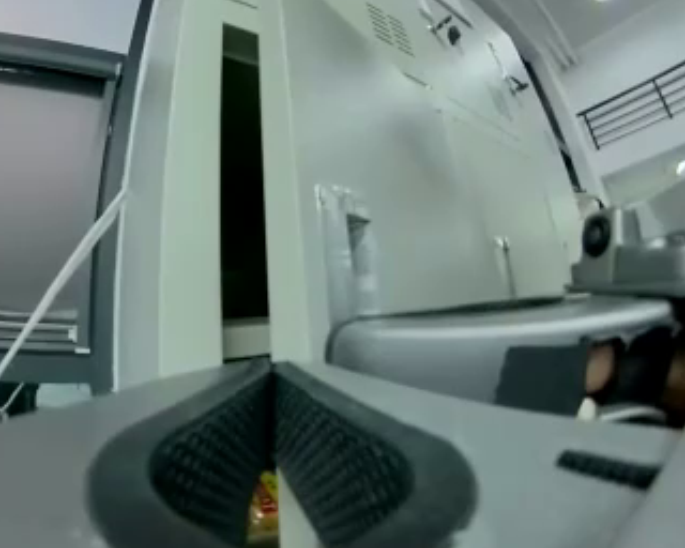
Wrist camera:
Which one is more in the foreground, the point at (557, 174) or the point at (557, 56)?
The point at (557, 174)
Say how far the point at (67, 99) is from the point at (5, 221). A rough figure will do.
41 cm
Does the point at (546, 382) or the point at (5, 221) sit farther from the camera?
The point at (5, 221)
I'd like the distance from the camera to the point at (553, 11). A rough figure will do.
377 cm
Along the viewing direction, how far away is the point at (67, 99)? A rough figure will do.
64 cm
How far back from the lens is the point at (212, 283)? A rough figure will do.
15 cm
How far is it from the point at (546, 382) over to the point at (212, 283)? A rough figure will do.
14 cm
